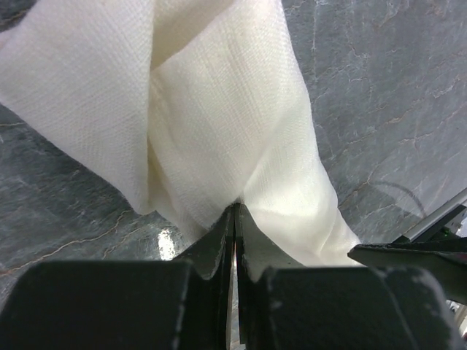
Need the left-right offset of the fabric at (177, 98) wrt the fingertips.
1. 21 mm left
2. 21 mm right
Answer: 1
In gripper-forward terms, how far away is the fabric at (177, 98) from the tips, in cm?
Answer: 1.3 cm
